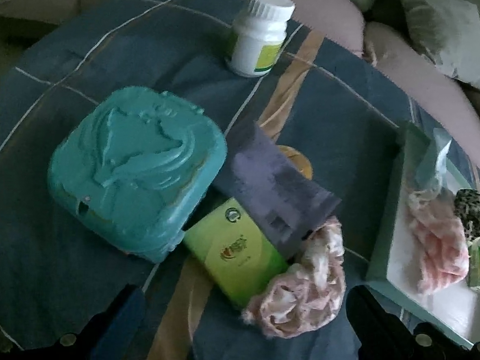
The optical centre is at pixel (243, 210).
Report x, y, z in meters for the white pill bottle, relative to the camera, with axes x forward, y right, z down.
(0.191, 0.015, -0.186)
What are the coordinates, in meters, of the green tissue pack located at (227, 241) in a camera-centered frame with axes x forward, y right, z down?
(0.164, -0.010, 0.016)
